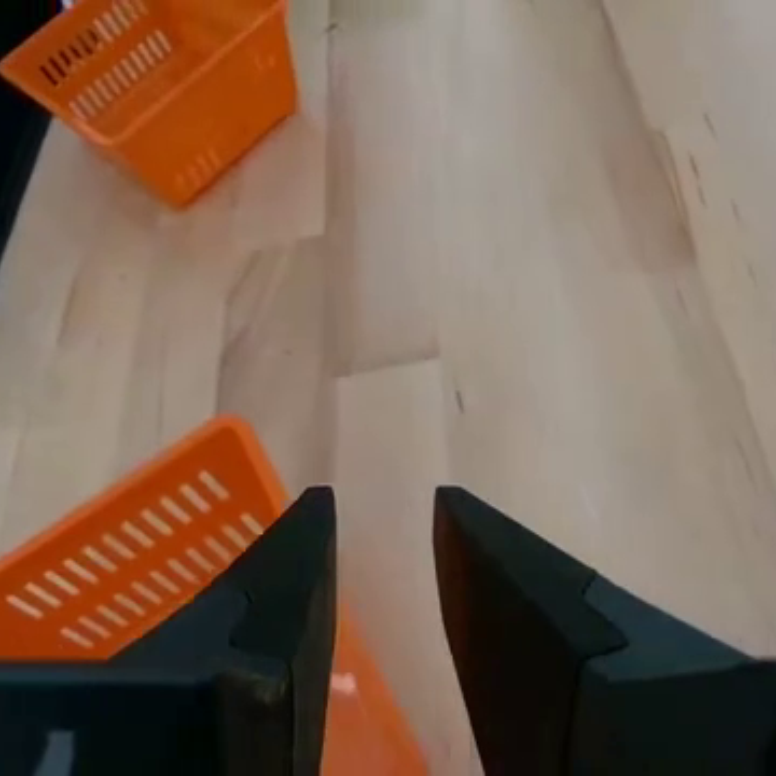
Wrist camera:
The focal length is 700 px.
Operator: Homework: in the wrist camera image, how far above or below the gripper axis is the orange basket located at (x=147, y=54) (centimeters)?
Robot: up 10.1
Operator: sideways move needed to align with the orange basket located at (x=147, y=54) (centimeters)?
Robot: left 12.4
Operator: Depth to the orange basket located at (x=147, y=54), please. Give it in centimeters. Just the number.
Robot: 43.6
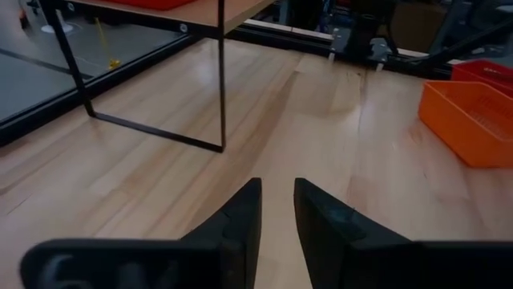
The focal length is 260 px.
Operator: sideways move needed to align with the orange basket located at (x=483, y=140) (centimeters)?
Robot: right 26.5
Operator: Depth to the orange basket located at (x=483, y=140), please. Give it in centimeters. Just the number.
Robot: 31.4
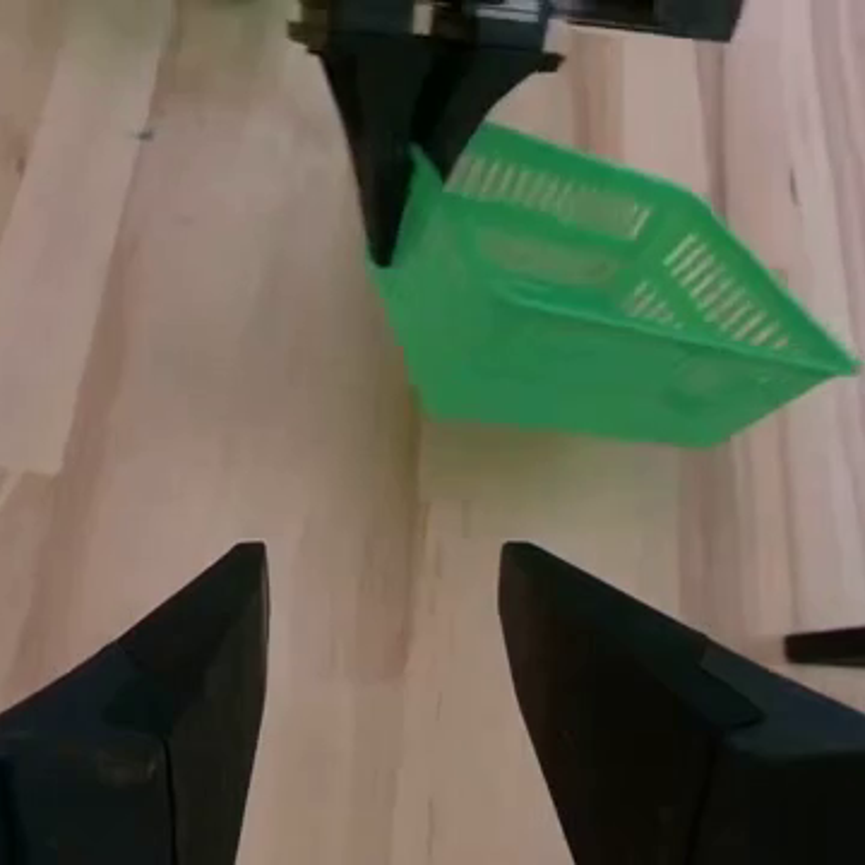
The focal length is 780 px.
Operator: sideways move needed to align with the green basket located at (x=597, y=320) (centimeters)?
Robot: right 6.7
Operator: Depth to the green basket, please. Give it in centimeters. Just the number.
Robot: 22.2
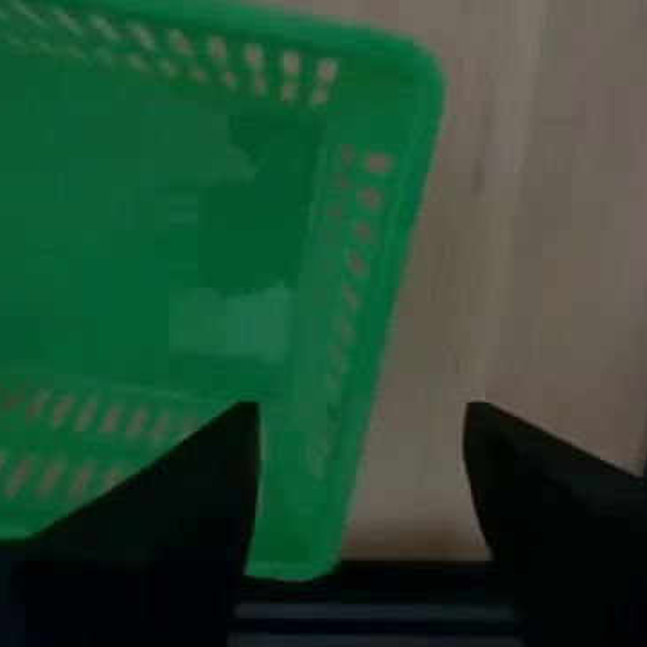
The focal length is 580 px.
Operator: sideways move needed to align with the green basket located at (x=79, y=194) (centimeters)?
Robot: left 7.6
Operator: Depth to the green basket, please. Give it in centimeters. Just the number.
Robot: 16.1
